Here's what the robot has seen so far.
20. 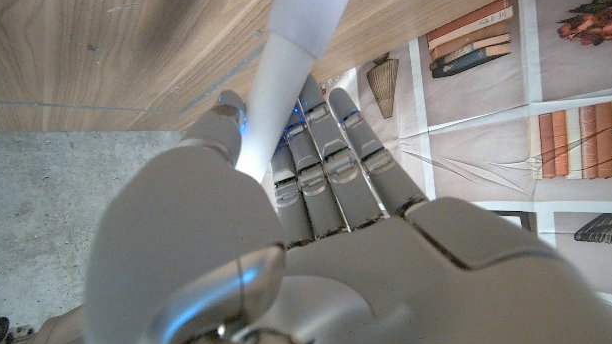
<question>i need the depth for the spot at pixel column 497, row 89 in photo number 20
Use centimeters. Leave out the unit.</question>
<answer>41.3</answer>
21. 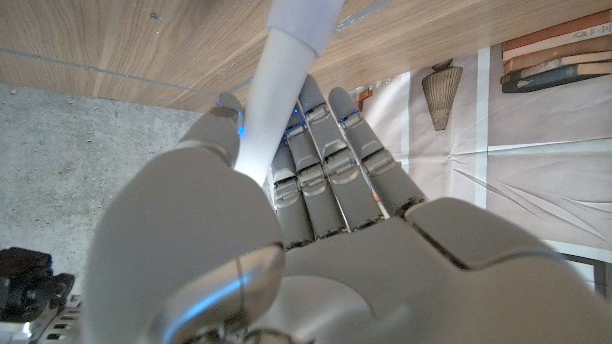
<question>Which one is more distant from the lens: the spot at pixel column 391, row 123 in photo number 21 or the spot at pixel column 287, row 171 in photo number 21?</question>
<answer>spot at pixel column 391, row 123 in photo number 21</answer>
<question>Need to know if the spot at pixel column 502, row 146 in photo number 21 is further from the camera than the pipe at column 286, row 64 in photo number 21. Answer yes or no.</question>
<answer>Yes.</answer>
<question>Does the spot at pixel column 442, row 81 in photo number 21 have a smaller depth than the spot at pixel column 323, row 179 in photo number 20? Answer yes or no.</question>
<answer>No.</answer>
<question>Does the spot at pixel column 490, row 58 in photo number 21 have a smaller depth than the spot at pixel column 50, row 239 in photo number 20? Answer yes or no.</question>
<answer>Yes.</answer>
